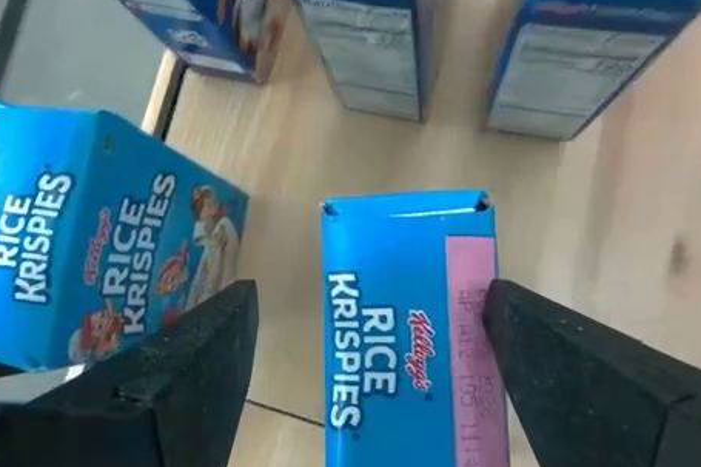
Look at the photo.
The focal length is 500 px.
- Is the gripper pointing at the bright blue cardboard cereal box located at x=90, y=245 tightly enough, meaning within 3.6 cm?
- no
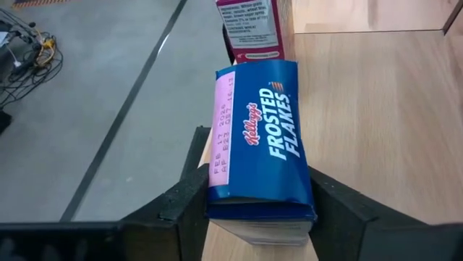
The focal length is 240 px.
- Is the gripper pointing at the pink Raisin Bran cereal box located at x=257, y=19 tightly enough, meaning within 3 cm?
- no
